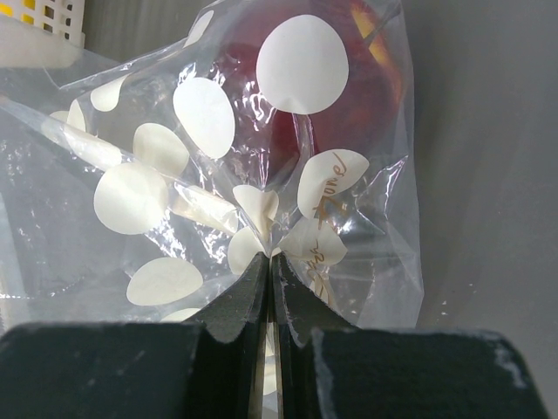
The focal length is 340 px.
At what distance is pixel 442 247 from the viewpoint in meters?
0.163

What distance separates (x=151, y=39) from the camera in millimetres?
228

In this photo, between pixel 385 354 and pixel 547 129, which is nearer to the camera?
pixel 385 354

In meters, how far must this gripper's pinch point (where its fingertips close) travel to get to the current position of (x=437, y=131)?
0.098

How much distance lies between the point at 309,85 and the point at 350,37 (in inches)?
0.89

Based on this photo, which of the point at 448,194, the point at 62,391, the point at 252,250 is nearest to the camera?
the point at 62,391

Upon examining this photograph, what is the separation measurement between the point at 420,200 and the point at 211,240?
0.101 meters

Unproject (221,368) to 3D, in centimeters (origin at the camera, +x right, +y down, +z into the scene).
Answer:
(-0.8, 2.1, 4.5)

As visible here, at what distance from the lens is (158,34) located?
22.5 centimetres

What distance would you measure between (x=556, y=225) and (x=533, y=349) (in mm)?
56

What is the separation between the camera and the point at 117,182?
0.492 feet

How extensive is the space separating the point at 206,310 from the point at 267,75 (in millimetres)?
72

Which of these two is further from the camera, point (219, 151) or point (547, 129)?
point (547, 129)

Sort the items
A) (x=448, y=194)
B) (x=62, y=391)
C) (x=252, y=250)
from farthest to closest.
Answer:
(x=448, y=194)
(x=252, y=250)
(x=62, y=391)

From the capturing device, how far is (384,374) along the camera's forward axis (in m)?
0.031

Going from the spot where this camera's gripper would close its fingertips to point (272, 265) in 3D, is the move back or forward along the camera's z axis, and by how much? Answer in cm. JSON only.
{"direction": "back", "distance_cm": 1.9}

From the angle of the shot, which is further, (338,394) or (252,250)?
(252,250)

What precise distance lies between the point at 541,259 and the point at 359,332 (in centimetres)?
15.5

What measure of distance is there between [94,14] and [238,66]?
20.9cm

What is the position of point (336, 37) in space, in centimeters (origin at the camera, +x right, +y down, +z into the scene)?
(1.9, -5.7, 11.1)

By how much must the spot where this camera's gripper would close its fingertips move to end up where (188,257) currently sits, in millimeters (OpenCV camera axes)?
(-36, 0, 3)

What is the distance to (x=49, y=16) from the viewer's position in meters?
0.220

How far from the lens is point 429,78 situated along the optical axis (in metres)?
0.159

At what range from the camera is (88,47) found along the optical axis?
254 mm

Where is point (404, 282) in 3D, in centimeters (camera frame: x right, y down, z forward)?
(6.1, 3.4, 16.5)

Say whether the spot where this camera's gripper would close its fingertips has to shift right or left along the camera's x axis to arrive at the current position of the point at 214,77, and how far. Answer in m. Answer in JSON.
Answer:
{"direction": "left", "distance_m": 0.018}

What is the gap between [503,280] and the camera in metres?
0.153
